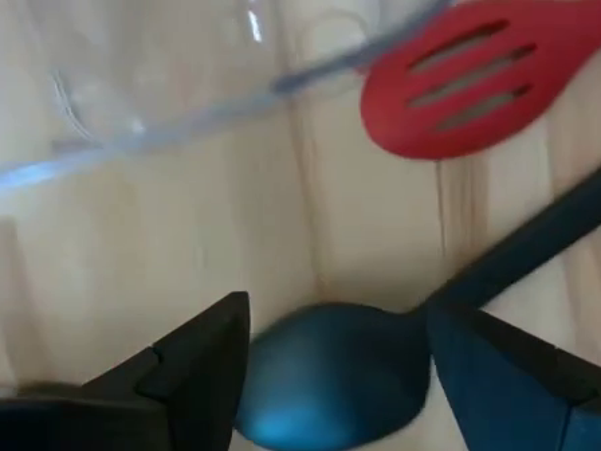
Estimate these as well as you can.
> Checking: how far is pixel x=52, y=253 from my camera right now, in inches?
8.1
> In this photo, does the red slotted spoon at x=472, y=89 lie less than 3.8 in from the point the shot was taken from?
no
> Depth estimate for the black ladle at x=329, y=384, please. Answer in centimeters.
17.5
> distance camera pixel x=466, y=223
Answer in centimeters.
18.1
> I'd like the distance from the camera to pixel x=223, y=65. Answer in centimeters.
18.2
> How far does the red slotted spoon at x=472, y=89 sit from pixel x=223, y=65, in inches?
3.9
